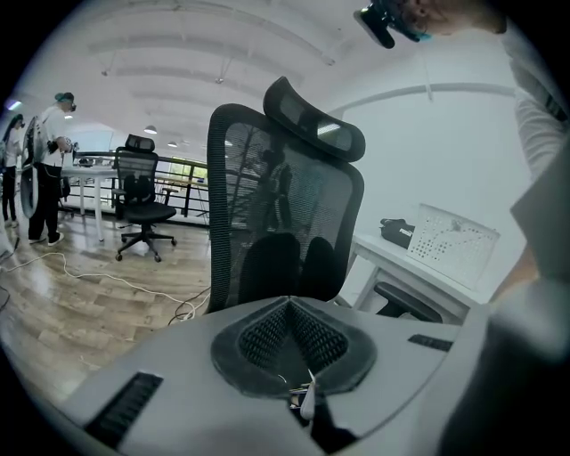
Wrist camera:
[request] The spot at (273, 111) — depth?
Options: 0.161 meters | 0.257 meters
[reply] 0.257 meters
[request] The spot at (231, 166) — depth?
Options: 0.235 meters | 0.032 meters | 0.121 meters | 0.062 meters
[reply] 0.235 meters
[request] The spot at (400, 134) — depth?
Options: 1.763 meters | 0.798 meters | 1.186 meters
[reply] 0.798 meters
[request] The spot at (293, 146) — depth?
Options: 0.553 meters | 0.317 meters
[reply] 0.317 meters
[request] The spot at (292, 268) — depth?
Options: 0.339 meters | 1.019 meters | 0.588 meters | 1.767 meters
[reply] 0.339 meters
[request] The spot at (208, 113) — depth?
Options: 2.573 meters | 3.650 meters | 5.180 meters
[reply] 3.650 meters
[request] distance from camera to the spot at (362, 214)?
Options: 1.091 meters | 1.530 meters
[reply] 1.091 meters
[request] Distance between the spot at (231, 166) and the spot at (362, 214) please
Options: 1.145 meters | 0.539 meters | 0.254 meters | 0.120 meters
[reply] 1.145 meters
